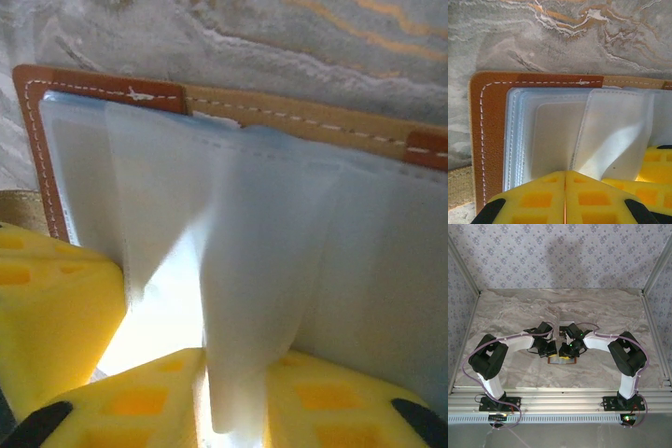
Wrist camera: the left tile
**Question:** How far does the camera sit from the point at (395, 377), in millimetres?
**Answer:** approximately 68 mm

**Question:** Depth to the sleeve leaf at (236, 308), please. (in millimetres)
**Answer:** approximately 75 mm

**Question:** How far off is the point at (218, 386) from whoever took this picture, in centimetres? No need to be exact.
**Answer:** approximately 9 cm

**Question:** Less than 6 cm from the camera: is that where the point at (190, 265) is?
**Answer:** no

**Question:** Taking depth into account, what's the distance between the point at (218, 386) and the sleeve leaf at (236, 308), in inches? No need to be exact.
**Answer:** approximately 1 in

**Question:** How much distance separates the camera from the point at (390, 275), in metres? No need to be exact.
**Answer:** approximately 0.06 m

